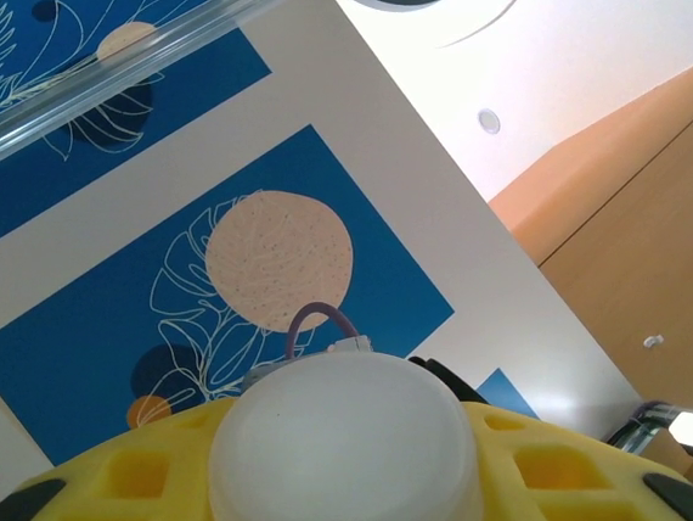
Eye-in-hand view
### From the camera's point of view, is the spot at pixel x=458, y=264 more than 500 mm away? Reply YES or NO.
YES.

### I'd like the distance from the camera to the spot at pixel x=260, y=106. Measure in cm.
Around 80.4 cm.

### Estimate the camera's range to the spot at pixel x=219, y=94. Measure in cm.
Somewhere near 78.8 cm.

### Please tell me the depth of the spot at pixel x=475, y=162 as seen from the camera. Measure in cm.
It's about 216.5 cm away.

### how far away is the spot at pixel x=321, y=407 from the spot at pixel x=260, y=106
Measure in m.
roughly 0.799 m

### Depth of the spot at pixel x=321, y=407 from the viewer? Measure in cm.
It's 7.0 cm away.

